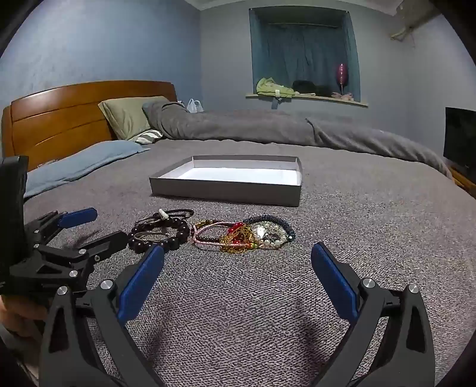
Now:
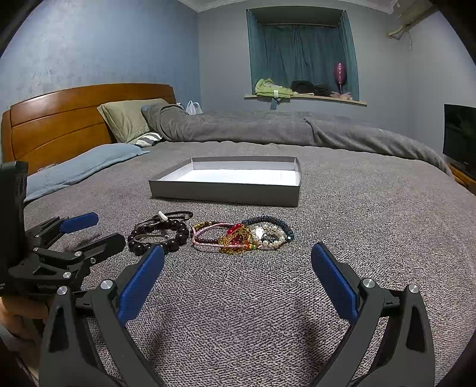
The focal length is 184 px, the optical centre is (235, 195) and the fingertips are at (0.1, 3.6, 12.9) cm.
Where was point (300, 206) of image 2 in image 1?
[301, 206]
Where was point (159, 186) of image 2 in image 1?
[159, 183]
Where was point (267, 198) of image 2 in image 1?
[268, 197]
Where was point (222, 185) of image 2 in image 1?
[224, 183]
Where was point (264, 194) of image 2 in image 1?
[266, 193]
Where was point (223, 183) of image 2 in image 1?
[224, 181]
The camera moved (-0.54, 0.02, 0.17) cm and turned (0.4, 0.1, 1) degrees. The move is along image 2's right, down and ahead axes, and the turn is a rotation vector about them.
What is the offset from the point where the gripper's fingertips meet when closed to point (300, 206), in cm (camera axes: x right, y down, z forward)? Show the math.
Match in image 1: (301, 206)
Lens distortion: small
Without the rotation = (301, 206) rotated by (-0.4, -0.1, -1) degrees = (301, 206)
Parallax in x = 301 - 300 = 1 px, too small to triangulate
Depth ≈ 27.8 cm
Right of the camera ≈ 10.2 cm
Down from the camera ≈ 1.8 cm
Offset = (right, down, depth) - fingertips = (10.2, 1.8, 27.8) - (0.1, 3.6, 12.9) = (10.1, -1.8, 14.9) cm
Would the fingertips close on that exact spot? no
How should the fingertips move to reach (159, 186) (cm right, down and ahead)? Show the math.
Match in image 1: (159, 183)
Lens distortion: small
Without the rotation = (159, 183) rotated by (-0.4, -0.1, -1) degrees = (158, 186)
Parallax in x = 158 - 159 = -1 px, too small to triangulate
Depth ≈ 34.3 cm
Right of the camera ≈ -15.2 cm
Down from the camera ≈ -1.8 cm
Offset = (right, down, depth) - fingertips = (-15.2, -1.8, 34.3) - (0.1, 3.6, 12.9) = (-15.3, -5.4, 21.4) cm
Would the fingertips close on that exact spot? no
